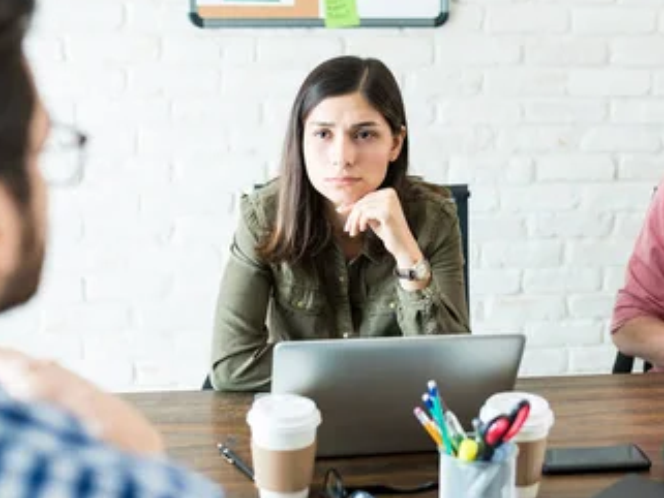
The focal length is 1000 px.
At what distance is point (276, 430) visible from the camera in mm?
1125

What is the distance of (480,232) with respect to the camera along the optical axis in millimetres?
2629

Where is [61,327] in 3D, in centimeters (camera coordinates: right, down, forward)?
(-70, 20, 261)

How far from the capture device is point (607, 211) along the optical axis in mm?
2638

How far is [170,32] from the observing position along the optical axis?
2469mm

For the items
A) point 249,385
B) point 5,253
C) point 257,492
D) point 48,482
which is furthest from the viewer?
point 249,385

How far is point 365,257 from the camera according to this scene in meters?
1.82

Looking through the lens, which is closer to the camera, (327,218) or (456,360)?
(456,360)

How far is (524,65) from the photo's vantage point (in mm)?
2547

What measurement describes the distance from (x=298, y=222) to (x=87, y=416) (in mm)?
898

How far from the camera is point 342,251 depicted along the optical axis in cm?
182

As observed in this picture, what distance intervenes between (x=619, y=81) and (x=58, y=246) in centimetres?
150

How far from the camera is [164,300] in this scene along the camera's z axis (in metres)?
2.61

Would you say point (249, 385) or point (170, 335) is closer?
point (249, 385)

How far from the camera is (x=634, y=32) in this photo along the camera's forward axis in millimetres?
2551

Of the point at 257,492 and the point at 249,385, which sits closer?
the point at 257,492

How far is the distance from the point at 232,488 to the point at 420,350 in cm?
28

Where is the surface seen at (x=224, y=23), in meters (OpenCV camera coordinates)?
(-0.26, -0.55, 2.46)

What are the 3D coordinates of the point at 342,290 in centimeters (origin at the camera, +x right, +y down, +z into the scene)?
(2, 8, 181)

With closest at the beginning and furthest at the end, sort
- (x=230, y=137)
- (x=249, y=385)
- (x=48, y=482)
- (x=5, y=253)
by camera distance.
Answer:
(x=48, y=482)
(x=5, y=253)
(x=249, y=385)
(x=230, y=137)

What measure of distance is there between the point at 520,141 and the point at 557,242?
294 mm

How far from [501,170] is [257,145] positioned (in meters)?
0.64

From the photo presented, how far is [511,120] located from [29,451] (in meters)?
2.21
